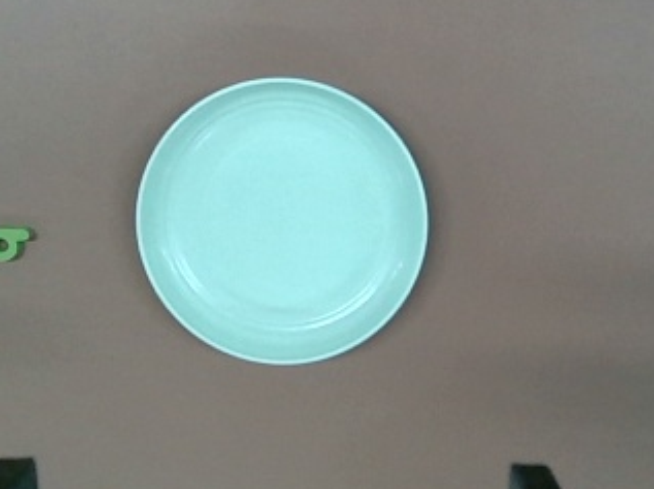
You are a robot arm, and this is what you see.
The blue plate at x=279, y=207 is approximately 19.6 cm in width.
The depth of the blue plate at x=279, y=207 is 56.0 cm.
